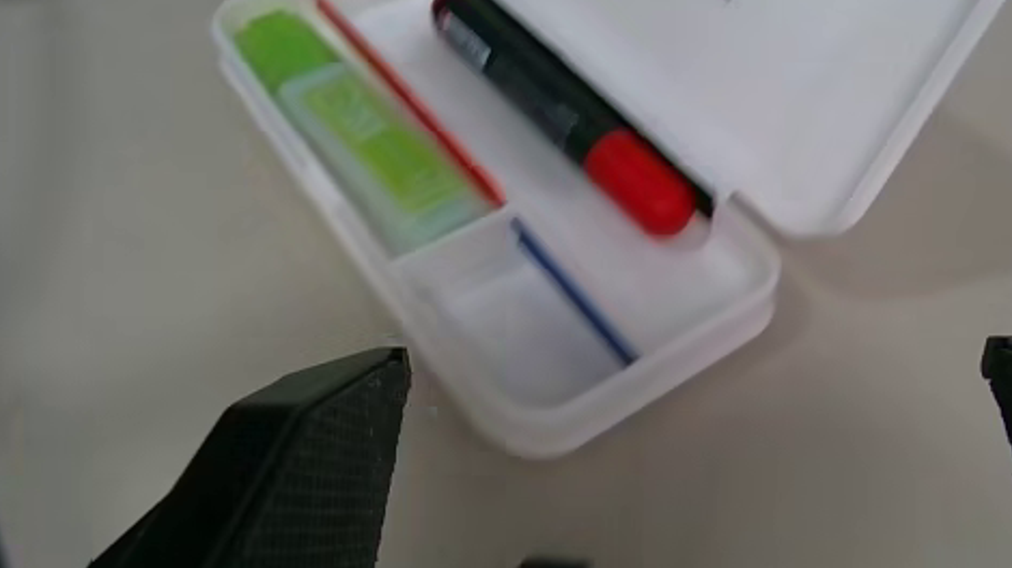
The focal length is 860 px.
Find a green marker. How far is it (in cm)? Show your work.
Pixel: (412, 194)
Endpoints: (320, 157), (387, 102)
Apparent span = sqrt((387 - 320)^2 + (157 - 102)^2) = 87 px
Actual span: about 2.7 cm
Depth = focal length * actual span / apparent span = 860 * 2.7 / 87 = 26.7 cm
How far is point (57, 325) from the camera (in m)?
0.232
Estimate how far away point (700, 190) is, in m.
0.253
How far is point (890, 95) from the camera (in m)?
0.214
